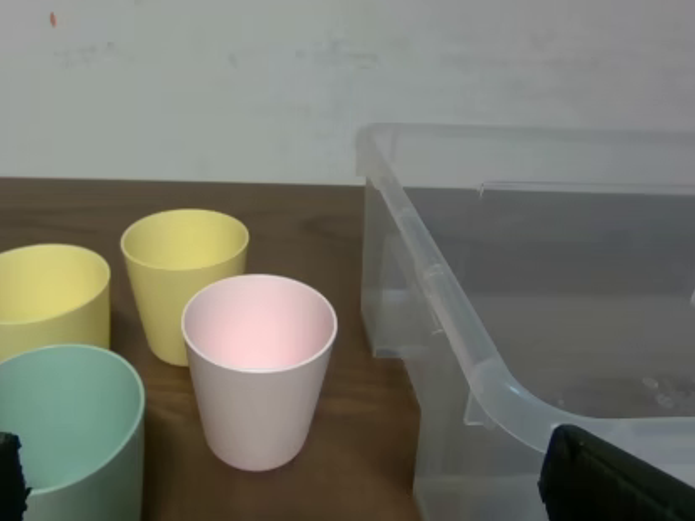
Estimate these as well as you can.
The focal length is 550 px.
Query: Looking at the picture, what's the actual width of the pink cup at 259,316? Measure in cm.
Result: 6.5cm
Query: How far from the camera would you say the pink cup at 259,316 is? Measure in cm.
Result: 30.4cm
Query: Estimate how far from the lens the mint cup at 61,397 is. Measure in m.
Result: 0.253m
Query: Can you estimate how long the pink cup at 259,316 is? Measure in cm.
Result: 10.0cm
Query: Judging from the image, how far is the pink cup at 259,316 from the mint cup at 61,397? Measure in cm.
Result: 10.9cm
